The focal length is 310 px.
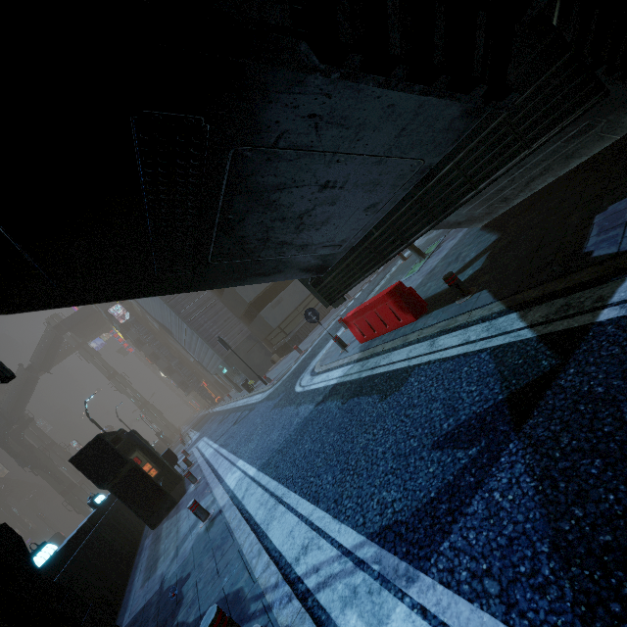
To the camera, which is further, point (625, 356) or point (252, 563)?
point (252, 563)

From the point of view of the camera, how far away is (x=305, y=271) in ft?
20.1

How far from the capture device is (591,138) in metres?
6.07

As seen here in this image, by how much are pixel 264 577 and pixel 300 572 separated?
710 mm

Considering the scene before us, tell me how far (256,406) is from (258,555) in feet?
37.3

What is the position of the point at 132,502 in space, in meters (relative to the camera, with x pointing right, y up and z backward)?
(-6.48, -6.76, -11.24)

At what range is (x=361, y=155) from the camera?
3.22m

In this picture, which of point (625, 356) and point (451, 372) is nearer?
point (625, 356)

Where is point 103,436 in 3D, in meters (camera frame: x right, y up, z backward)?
(-7.52, -4.40, -11.22)

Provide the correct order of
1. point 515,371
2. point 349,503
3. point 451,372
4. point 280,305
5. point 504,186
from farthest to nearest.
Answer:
1. point 280,305
2. point 504,186
3. point 451,372
4. point 349,503
5. point 515,371

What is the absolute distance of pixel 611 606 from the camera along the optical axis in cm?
161

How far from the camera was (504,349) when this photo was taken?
13.0 ft

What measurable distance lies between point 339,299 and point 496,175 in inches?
166

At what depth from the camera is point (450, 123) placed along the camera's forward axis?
10.3ft

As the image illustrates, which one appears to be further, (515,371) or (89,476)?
(89,476)

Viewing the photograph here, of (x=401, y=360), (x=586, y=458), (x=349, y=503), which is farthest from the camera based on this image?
(x=401, y=360)

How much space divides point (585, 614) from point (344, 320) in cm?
770

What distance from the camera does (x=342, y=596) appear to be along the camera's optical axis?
2.93 m

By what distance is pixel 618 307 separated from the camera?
122 inches

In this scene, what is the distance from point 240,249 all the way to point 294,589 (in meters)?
4.20

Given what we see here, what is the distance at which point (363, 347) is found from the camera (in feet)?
28.8

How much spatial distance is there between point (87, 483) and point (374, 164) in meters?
78.4

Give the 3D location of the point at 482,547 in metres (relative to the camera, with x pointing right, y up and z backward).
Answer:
(1.25, -1.73, -2.32)
